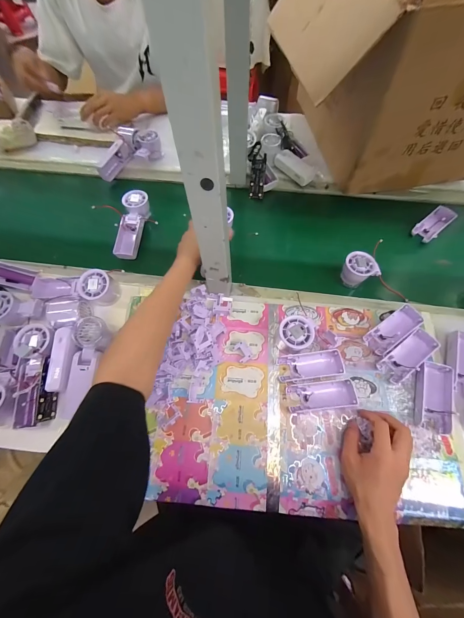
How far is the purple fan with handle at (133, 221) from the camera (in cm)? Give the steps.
Edges: (138, 190), (126, 259)
Actual span ≈ 16.7 cm
Span in the image = √((138 − 126)² + (259 − 190)²) = 70 px
Focal length ≈ 250 px
Distance = focal length × actual span / span in the image = 250 × 16.7 / 70 = 59.6 cm
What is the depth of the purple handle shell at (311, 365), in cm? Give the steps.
Edges: (279, 375), (344, 367)
Actual span ≈ 11.5 cm
Span in the image = √((344 − 279)² + (375 − 367)²) = 65 px
Distance = focal length × actual span / span in the image = 250 × 11.5 / 65 = 44.2 cm
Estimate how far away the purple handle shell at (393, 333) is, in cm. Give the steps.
Edges: (370, 349), (417, 311)
Actual span ≈ 11.2 cm
Span in the image = √((417 − 370)² + (349 − 311)²) = 60 px
Distance = focal length × actual span / span in the image = 250 × 11.2 / 60 = 46.7 cm
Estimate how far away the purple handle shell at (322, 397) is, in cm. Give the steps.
Edges: (287, 399), (355, 392)
Actual span ≈ 11.5 cm
Span in the image = √((355 − 287)² + (399 − 392)²) = 68 px
Distance = focal length × actual span / span in the image = 250 × 11.5 / 68 = 42.3 cm
